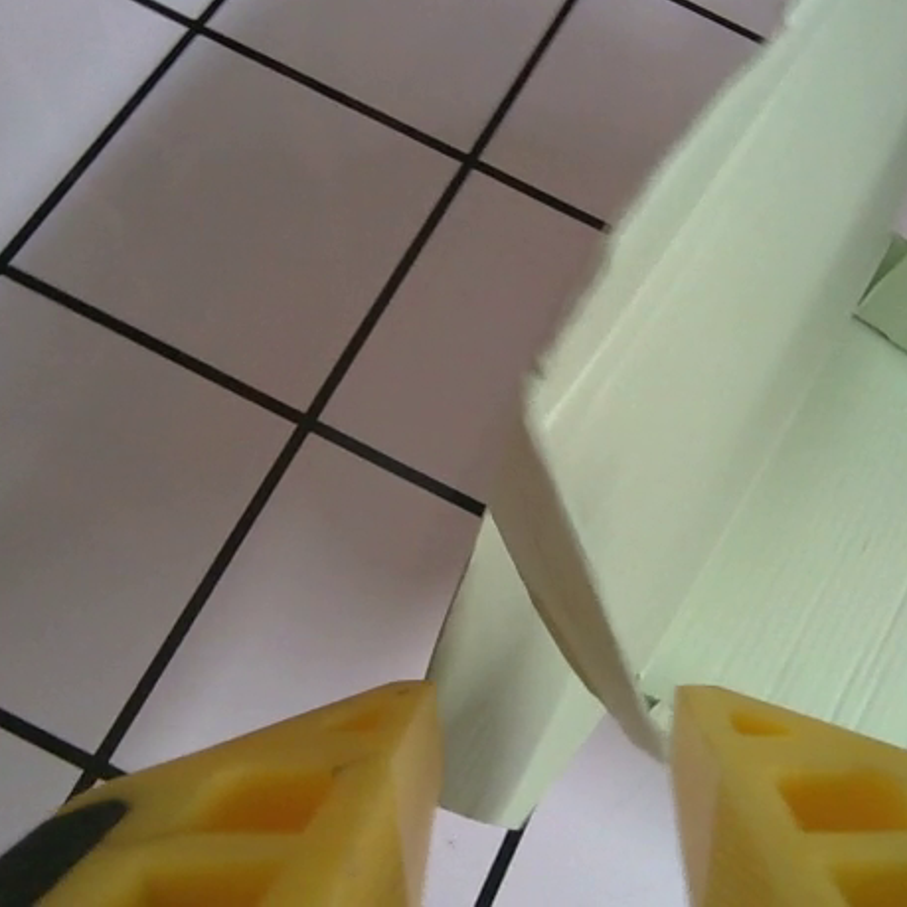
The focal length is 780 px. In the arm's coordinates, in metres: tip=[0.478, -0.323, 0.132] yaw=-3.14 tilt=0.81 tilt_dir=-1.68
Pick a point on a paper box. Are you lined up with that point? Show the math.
Paper box: at (813, 477)
Spot straight below the gripper: (496, 715)
Gap right in the picture ≈ 0.093 m
Gap up in the picture ≈ 0.068 m
Picture right, in the arm's axes = (cos(yaw), sin(yaw)) = (cos(-3.14), sin(-3.14)) = (-1.000, -0.002)
Picture up, in the arm's axes = (-sin(yaw), cos(yaw)) = (0.002, -1.000)
Move = gap right · picture right + gap up · picture up = 0.093 · (-1.000, -0.002) + 0.068 · (0.002, -1.000) = (-0.093, -0.068) m
New position = tip + move = (0.478, -0.323) + (-0.093, -0.068) = (0.385, -0.391) m
Length of the move = √((-0.093)² + (-0.068)²) = 0.115 m
Lined up (within 0.02 m)? 0.115 ≥ 0.02, so no
